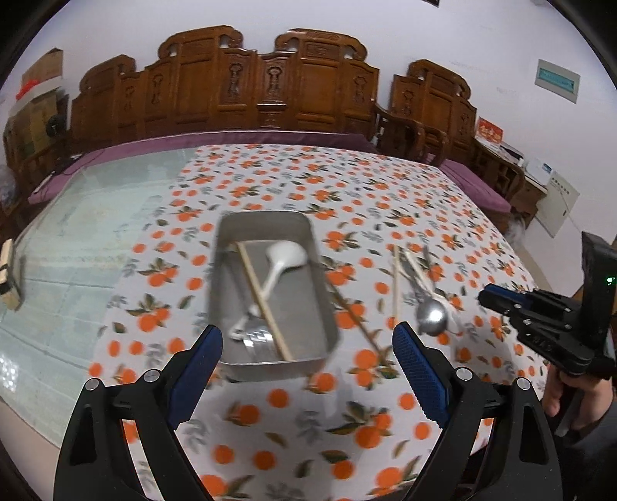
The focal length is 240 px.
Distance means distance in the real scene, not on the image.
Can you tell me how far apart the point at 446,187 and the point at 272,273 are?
25.32 inches

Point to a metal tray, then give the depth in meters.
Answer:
(270, 227), 0.334 meters

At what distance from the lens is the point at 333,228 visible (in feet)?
1.31

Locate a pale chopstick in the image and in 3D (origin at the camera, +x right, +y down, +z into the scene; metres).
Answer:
[262, 301], at (-0.053, 0.045, 0.271)

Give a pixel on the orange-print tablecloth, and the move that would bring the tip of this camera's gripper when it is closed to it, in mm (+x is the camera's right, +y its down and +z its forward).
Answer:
[347, 181], offset (93, -225, 402)

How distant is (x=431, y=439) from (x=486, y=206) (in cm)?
117.6

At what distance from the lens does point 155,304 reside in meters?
0.25

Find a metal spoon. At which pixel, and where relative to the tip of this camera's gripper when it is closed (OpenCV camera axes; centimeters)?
(432,316), offset (16.2, 3.6, 14.3)

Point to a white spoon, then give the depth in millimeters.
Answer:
(284, 256), 309 millimeters

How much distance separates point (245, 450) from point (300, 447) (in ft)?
0.17

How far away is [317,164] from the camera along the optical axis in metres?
0.58

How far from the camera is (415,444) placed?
17.4 cm

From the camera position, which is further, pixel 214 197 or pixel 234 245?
pixel 214 197

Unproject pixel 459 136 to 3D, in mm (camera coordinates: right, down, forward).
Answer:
(1061, -880, 1238)

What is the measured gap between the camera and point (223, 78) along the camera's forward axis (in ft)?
3.14

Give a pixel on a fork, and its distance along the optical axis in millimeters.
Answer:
(257, 339), 234 millimeters

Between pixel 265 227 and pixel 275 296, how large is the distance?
0.342 ft

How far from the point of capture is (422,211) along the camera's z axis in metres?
0.49

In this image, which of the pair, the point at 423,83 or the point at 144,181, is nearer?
the point at 144,181

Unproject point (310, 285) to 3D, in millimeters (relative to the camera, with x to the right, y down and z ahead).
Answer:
(3, 30, 305)

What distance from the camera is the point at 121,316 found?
0.23 metres

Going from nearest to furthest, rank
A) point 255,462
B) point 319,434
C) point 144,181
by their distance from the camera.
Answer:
1. point 255,462
2. point 319,434
3. point 144,181

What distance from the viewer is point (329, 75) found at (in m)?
1.02
